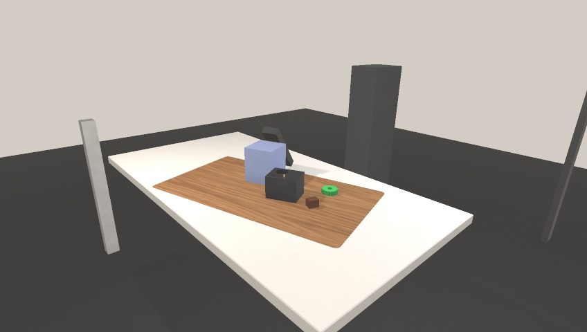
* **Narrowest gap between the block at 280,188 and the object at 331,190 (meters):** 0.06m
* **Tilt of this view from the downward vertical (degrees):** 70°
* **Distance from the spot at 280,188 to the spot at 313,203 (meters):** 0.11m
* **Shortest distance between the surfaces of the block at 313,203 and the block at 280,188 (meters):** 0.03m
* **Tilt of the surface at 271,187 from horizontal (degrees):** 90°
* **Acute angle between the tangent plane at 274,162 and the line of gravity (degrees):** 0°
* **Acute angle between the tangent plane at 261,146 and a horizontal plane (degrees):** 0°
